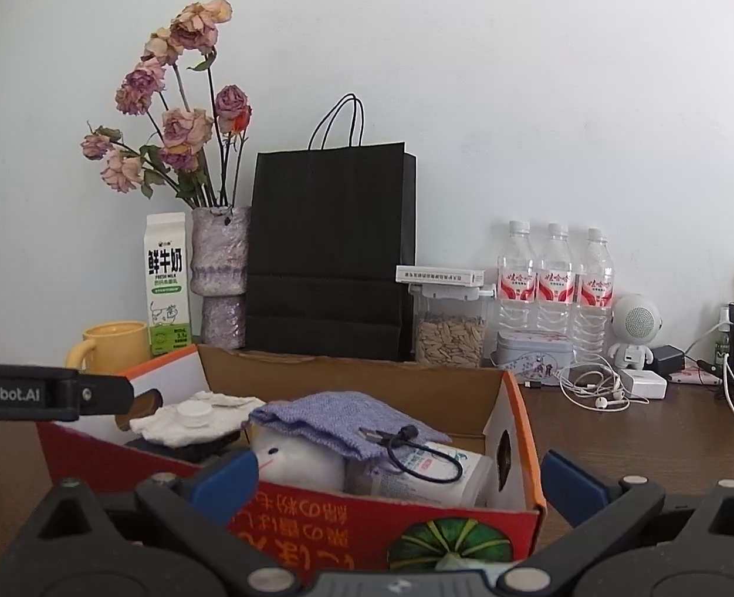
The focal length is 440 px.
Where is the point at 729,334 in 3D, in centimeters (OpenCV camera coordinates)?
(59.0, 4.0, 53.1)

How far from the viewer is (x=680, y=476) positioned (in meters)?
0.28

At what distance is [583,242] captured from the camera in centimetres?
61.5

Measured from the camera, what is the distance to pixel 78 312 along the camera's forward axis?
954 millimetres

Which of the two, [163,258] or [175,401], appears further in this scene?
[163,258]

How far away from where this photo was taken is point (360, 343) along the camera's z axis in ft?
2.06

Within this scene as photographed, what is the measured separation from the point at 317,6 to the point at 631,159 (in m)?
0.63

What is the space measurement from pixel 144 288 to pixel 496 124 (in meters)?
0.77

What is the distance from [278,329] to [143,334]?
0.721 ft

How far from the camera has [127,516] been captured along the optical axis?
0.236 feet

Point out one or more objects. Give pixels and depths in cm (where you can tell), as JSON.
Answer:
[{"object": "wipes pack", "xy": [436, 474], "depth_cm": 24.1}, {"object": "seed jar", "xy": [450, 330], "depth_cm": 58.7}, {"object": "black USB cable", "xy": [418, 450]}, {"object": "purple knit pouch", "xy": [336, 415]}]

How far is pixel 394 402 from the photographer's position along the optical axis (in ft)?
1.30

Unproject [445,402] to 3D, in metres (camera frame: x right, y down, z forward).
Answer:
(0.071, 0.094, 0.386)

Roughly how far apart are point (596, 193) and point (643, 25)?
0.36 meters

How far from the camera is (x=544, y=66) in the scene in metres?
0.61

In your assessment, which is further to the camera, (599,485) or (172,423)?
(172,423)

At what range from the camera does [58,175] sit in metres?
0.94

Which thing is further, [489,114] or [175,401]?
[489,114]
